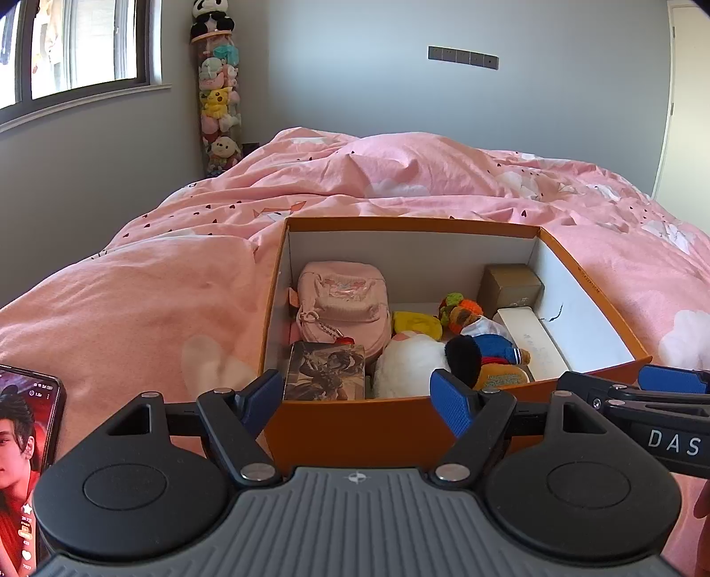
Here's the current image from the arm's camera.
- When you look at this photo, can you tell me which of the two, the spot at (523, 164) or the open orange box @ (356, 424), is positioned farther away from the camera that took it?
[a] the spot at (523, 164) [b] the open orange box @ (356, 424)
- a
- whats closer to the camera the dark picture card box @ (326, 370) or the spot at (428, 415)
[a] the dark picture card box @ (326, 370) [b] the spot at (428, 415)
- b
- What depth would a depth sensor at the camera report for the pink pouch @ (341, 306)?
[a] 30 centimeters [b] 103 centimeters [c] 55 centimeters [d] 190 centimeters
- a
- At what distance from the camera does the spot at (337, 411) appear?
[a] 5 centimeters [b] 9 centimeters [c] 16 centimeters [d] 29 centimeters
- c
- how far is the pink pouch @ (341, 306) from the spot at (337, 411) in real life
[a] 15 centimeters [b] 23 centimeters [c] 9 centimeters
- a
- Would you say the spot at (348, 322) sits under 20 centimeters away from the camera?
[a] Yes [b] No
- b
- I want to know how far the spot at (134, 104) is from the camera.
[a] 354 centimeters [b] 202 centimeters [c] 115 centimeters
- c
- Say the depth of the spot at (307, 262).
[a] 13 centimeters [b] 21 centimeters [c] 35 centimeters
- c
